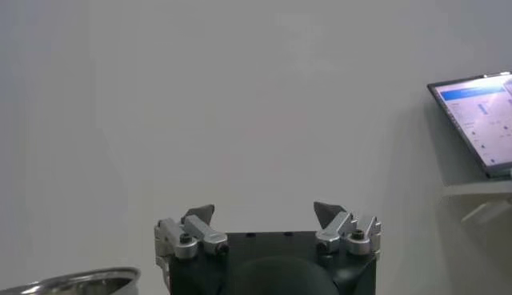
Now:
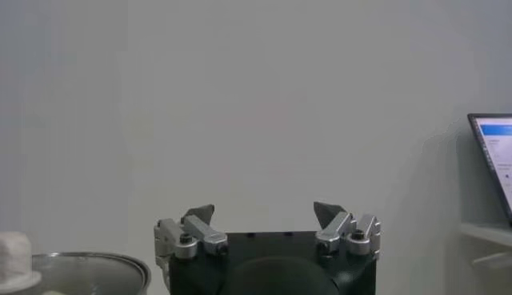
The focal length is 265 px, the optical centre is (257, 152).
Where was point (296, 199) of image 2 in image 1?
[283, 192]
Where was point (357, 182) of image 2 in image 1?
[339, 165]
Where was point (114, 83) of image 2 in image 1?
[86, 108]
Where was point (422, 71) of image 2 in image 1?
[378, 53]
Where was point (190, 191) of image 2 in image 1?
[176, 202]
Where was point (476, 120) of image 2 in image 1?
[436, 89]
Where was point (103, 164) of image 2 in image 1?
[84, 190]
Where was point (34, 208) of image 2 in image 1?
[13, 248]
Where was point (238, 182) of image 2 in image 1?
[224, 185]
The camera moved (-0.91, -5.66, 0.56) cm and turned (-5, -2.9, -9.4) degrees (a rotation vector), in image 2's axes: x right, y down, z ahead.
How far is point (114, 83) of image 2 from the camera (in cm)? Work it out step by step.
Same point in image 1: (86, 108)
Lens distortion: small
Without the rotation = (86, 108) rotated by (5, 2.9, 9.4) degrees = (112, 59)
Shift in y = 59 - 83 = -24 px
Pixels from centre = 59 - 152 = -93 px
Depth = (focal length * move down - pixels from centre * move ahead) / shift = (265 * (-5.66) - (-93) * 0.56) / (-24) = (-1499.9 - (-52.08)) / (-24) = -1447.82 / (-24) = 60.3 cm
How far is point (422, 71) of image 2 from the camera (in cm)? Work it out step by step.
Same point in image 1: (378, 53)
Lens distortion: small
Without the rotation = (378, 53) rotated by (5, 2.9, 9.4) degrees = (417, 47)
Shift in y = 47 - 71 = -24 px
Pixels from centre = 47 - 152 = -105 px
Depth = (focal length * move down - pixels from centre * move ahead) / shift = (265 * (-5.66) - (-105) * 0.56) / (-24) = (-1499.9 - (-58.8)) / (-24) = -1441.1 / (-24) = 60.0 cm
